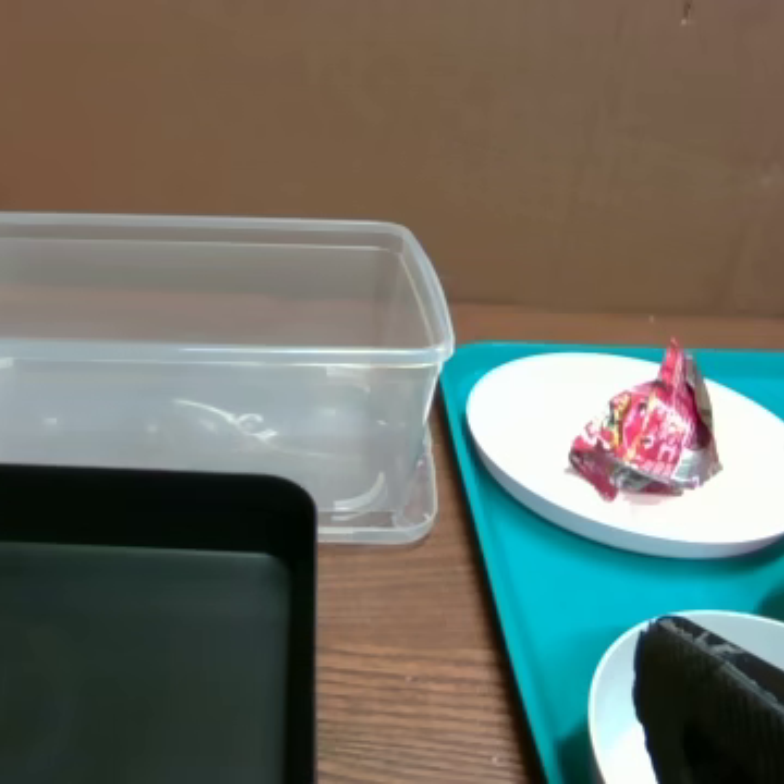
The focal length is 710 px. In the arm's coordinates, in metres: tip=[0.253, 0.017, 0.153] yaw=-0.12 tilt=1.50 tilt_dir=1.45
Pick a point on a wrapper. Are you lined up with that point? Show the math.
Wrapper: at (656, 421)
Where the gripper would land if it went straight down: below the picture
Gap right in the picture ≈ 0.187 m
Gap up in the picture ≈ 0.241 m
Picture right, in the arm's axes = (cos(yaw), sin(yaw)) = (cos(-0.12), sin(-0.12)) = (0.993, -0.120)
Picture up, in the arm's axes = (-sin(yaw), cos(yaw)) = (0.120, 0.993)
Move = gap right × picture right + gap up × picture up = 0.187 × (0.993, -0.120) + 0.241 × (0.120, 0.993) = (0.215, 0.217) m
Target = tip + move = (0.253, 0.017) + (0.215, 0.217) = (0.468, 0.234) m
Distance to move = √(0.215² + 0.217²) = 0.305 m
Lined up (within 0.02 m)? 0.305 ≥ 0.02, so no
